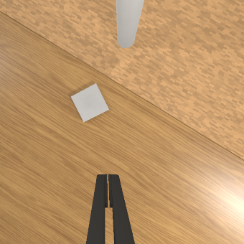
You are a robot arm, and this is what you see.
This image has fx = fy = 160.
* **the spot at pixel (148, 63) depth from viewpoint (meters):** 0.873
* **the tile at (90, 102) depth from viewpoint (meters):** 0.257
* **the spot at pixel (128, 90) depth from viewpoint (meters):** 0.261
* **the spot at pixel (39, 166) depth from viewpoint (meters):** 0.273
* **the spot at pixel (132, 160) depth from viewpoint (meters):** 0.275
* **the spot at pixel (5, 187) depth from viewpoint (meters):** 0.276
